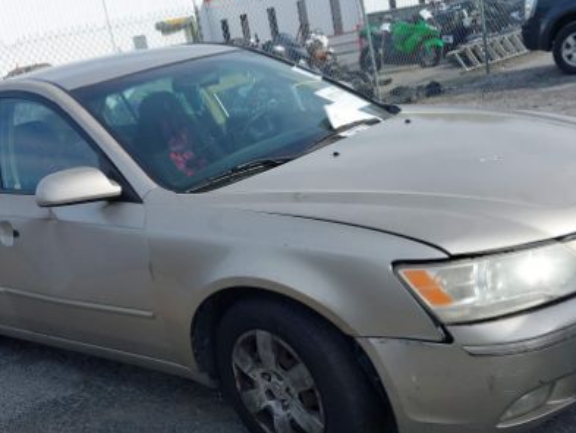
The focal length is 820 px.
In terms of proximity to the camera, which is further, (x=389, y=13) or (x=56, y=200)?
(x=389, y=13)

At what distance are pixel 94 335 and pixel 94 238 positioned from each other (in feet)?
1.76

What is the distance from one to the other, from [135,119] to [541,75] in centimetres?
1054

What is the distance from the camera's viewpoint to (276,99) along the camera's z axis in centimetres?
411

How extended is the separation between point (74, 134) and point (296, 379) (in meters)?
1.60

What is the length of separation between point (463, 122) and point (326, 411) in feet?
5.31

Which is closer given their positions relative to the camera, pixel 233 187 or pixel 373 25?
pixel 233 187

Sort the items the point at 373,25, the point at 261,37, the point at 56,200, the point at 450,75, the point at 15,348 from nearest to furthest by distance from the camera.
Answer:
the point at 56,200
the point at 15,348
the point at 450,75
the point at 373,25
the point at 261,37

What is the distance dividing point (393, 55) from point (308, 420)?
53.8ft

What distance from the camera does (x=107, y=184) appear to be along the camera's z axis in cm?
343

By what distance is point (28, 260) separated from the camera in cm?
398

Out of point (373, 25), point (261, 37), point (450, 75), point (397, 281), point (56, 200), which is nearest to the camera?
point (397, 281)

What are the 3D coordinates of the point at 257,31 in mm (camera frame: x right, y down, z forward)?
(-1241, -7290, 33065)

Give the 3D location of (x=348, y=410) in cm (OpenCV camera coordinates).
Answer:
(21, 68, 289)

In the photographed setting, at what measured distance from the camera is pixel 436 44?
1779 centimetres

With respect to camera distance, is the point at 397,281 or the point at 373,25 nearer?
the point at 397,281

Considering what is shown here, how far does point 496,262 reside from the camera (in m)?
2.67

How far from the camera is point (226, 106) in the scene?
3967 mm

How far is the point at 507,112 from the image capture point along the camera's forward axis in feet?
13.4

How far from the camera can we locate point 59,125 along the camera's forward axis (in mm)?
3863

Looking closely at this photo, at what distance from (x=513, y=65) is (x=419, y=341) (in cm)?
1337

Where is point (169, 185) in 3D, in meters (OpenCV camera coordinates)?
(-0.50, -0.13, 3.46)

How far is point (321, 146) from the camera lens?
12.1ft
